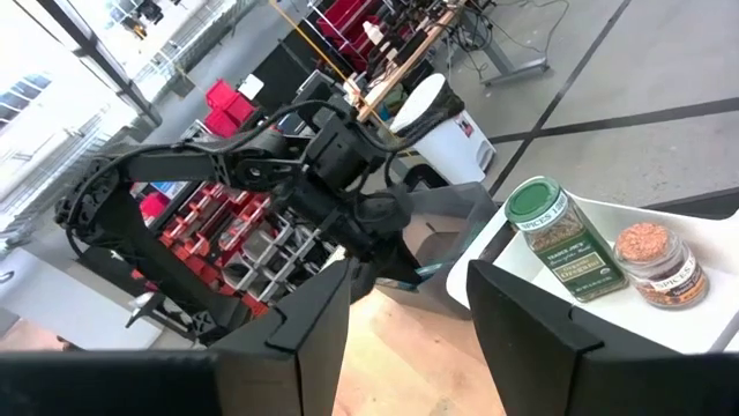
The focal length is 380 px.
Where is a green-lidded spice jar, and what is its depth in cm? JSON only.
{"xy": [566, 242], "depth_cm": 27.6}
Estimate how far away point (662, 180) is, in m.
1.337
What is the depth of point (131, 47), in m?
3.675
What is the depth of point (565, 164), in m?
1.798
